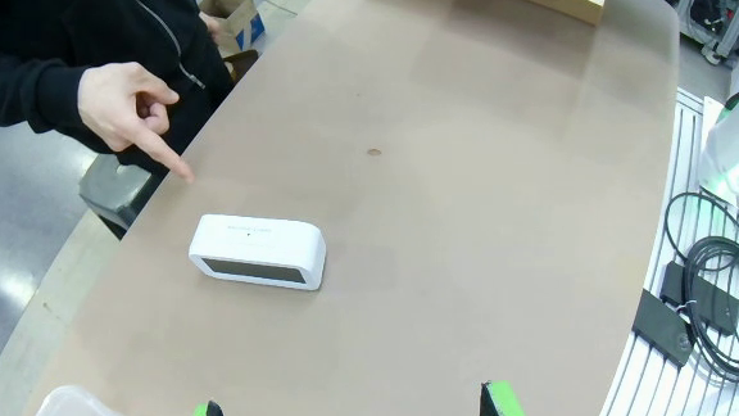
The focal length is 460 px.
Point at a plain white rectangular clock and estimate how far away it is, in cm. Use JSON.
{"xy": [259, 252], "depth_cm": 45.0}
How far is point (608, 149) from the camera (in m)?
0.501
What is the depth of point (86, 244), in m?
1.685
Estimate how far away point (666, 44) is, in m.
0.546
